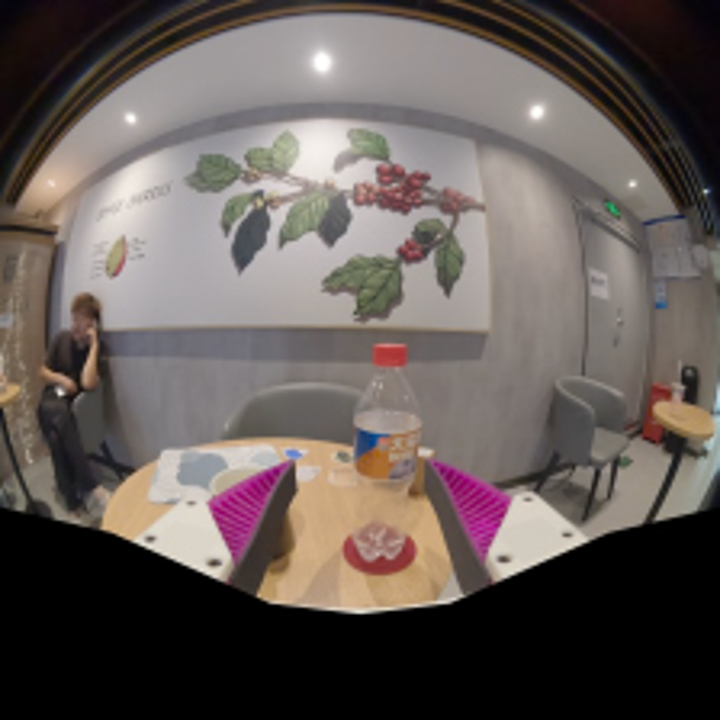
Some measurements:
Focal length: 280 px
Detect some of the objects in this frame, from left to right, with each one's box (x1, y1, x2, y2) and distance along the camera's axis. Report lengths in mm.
1. round wooden table: [103, 437, 453, 611]; 241 mm
2. patterned paper sheet: [148, 444, 283, 505]; 401 mm
3. paper cup: [209, 466, 264, 495]; 284 mm
4. gray chair: [222, 382, 363, 444]; 1231 mm
5. red round coaster: [344, 537, 418, 575]; 279 mm
6. clear plastic bottle: [354, 344, 421, 562]; 223 mm

